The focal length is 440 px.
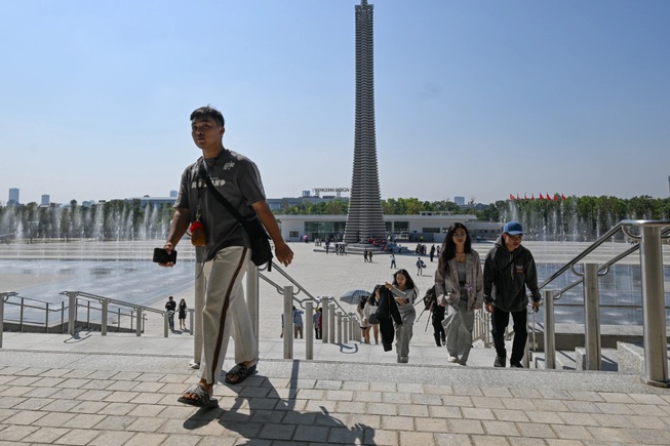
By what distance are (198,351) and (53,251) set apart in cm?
4976

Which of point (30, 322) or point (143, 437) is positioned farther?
point (30, 322)

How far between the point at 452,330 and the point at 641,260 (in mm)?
2045

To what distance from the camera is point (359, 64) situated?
58114 millimetres

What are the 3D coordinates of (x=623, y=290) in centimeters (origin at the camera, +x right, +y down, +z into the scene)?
(1232, 289, 1871)

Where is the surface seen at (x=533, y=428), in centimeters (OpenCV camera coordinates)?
(112, 117, 249)

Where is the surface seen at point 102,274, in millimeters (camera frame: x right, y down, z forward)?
(-13474, 2965, 25289)

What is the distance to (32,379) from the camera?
3.26 m

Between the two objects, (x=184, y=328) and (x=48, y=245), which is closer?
(x=184, y=328)

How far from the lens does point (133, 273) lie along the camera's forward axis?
26150 millimetres

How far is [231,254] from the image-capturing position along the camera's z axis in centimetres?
303

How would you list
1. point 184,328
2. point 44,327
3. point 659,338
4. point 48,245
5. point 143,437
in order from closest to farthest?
point 143,437, point 659,338, point 44,327, point 184,328, point 48,245

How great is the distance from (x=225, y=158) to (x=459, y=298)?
2910 millimetres

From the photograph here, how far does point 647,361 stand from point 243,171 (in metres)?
3.17

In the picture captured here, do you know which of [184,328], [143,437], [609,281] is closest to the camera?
[143,437]

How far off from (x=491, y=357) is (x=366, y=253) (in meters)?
32.7

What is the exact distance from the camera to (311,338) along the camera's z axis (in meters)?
4.55

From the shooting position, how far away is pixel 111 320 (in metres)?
12.6

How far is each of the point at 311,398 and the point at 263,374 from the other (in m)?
0.64

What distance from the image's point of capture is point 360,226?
5894cm

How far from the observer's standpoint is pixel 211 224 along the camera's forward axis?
308 cm

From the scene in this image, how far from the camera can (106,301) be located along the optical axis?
8093 millimetres

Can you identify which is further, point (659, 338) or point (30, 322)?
point (30, 322)
